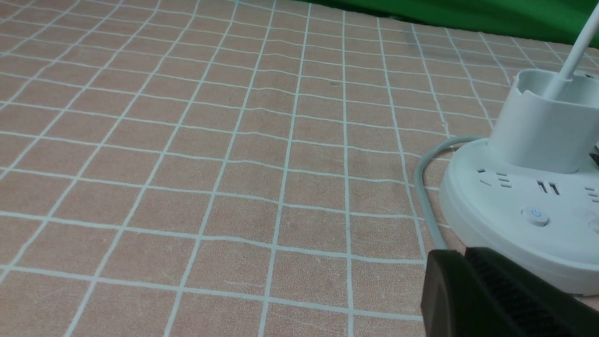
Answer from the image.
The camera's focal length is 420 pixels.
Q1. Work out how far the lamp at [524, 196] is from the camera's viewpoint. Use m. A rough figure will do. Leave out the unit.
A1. 0.29

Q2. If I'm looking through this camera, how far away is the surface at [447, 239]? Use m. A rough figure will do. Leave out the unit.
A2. 0.30

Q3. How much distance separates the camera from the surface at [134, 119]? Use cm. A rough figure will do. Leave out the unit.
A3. 38

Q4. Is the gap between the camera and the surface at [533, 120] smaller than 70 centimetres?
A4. Yes

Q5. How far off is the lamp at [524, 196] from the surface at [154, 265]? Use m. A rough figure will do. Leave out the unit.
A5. 0.25

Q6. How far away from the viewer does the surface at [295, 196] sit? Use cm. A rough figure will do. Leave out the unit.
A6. 32

